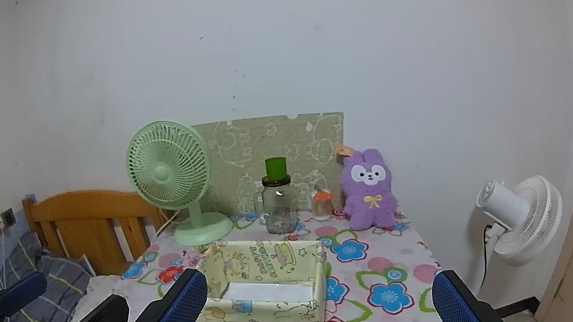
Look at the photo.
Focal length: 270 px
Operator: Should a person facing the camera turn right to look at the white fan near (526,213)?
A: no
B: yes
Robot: A
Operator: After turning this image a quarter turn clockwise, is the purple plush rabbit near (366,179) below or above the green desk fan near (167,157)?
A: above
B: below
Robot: B
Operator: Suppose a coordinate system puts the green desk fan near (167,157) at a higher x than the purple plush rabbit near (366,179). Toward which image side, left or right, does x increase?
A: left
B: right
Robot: A
